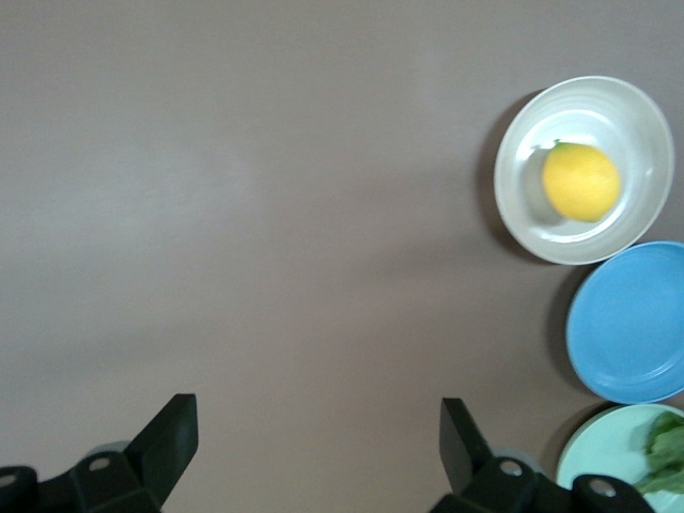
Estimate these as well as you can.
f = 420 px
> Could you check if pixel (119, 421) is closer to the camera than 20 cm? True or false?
False.
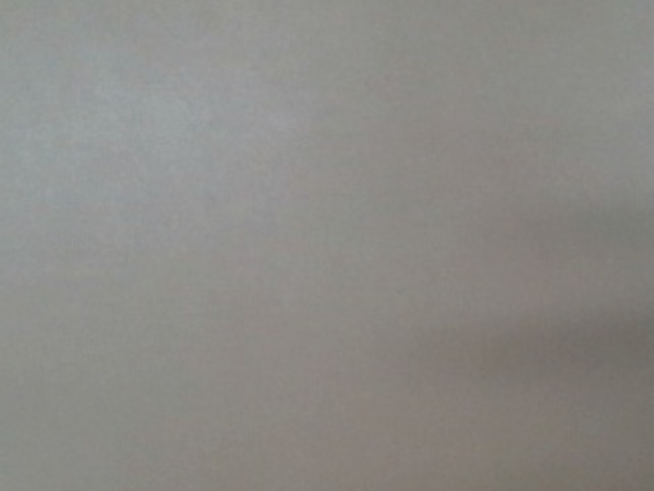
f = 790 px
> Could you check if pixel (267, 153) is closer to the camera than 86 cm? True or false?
True.
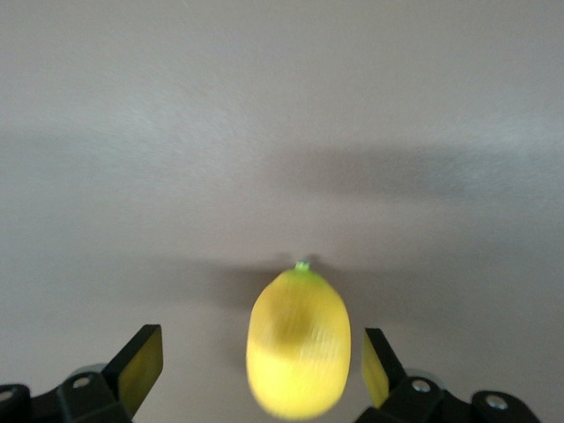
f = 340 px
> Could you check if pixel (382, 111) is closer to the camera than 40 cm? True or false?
True.
